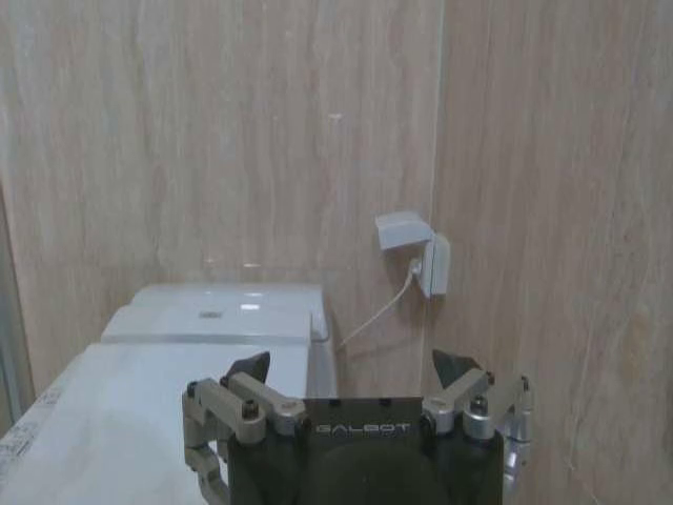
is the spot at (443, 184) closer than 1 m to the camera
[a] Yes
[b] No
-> [a]
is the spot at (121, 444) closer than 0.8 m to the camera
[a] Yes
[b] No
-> [a]
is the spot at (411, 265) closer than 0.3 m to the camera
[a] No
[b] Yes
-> [a]
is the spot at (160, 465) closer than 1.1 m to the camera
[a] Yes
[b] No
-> [a]
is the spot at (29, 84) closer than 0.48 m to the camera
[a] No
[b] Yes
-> [a]
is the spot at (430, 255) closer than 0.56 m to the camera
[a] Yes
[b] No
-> [b]
